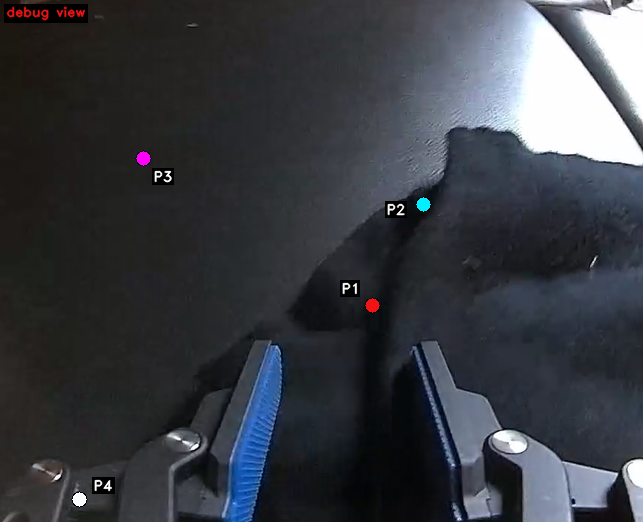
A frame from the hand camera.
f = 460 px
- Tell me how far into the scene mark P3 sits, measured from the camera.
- 21.1cm.
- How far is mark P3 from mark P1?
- That's roughly 13.7cm.
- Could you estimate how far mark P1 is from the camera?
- 15.0cm, roughly.
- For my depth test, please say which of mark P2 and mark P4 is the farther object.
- Mark P2 is farther.
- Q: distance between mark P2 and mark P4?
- About 15.1cm.
